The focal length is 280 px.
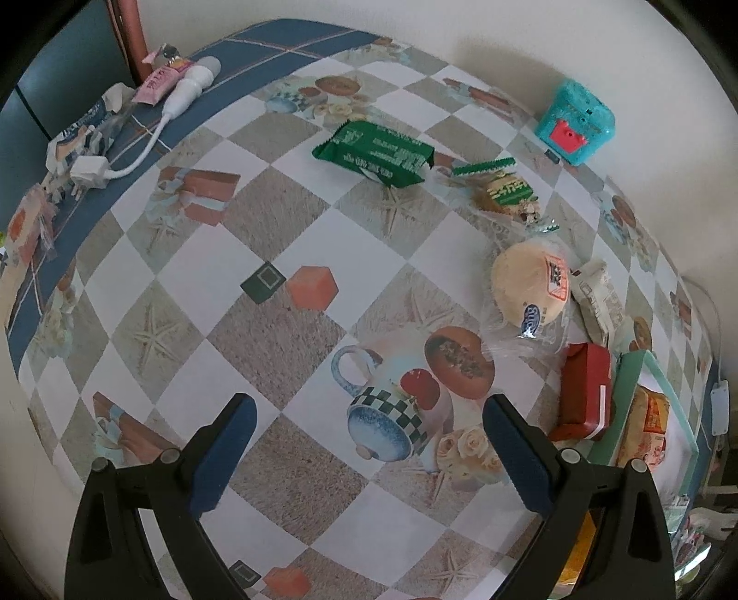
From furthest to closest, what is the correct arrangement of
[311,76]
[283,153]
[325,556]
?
[311,76]
[283,153]
[325,556]

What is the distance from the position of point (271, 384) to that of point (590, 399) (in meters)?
0.213

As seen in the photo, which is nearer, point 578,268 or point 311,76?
point 578,268

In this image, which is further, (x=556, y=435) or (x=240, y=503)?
(x=556, y=435)

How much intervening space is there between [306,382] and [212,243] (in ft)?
0.382

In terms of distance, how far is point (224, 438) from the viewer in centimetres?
7.7

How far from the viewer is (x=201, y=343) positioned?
0.513ft

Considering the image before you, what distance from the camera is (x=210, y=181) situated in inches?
7.31

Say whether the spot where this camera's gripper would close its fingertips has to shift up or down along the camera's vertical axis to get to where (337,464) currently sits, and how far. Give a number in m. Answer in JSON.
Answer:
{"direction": "down", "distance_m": 0.051}

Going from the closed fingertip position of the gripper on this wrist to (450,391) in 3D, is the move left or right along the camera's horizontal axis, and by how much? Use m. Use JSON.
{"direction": "right", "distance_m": 0.052}

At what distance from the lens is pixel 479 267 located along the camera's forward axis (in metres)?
0.191

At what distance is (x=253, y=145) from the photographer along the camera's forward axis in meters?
0.199

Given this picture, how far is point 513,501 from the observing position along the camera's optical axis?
0.151 m

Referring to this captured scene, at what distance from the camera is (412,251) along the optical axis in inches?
7.38

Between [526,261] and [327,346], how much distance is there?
133 millimetres

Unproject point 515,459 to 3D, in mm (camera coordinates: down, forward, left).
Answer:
(48, 77, -50)

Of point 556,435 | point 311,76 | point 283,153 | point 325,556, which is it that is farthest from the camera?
point 311,76

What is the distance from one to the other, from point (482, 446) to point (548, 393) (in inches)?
2.63

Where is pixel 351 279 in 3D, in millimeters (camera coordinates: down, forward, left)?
(-24, 178, 10)

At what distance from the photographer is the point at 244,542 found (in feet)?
0.414

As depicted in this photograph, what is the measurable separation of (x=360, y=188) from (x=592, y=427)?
0.246 meters

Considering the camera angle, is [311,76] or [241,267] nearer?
[241,267]

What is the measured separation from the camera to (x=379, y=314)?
17.4 cm

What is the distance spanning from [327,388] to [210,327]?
84mm

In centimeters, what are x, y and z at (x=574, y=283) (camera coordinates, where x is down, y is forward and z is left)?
(-2.8, 18.6, -17.0)

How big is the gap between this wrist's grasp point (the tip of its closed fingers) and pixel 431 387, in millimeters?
54

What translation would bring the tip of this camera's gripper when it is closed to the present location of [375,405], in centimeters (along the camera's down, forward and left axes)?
(1.6, 2.9, -0.5)
